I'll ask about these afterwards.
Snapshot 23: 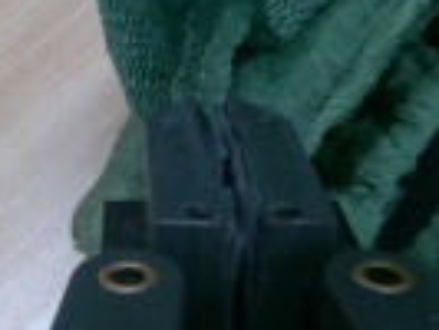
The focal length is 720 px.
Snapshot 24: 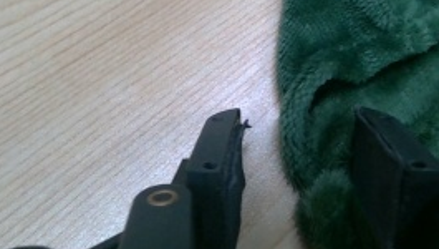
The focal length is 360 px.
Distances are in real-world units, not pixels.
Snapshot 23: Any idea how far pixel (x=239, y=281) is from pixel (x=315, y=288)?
0.9 centimetres
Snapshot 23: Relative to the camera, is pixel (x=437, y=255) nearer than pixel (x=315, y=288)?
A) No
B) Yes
A
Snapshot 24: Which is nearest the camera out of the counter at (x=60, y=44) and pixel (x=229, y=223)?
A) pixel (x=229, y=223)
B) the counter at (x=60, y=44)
A
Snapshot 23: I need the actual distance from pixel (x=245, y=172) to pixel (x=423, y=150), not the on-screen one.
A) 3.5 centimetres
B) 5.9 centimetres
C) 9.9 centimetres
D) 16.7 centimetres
C
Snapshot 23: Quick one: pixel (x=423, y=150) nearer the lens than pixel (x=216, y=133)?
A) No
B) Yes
A
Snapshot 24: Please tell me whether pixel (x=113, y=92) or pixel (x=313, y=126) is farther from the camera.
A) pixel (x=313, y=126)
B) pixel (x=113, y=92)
B
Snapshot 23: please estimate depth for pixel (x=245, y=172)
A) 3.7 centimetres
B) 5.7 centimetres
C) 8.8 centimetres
C
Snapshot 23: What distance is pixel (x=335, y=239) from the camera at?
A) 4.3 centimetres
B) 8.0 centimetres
B
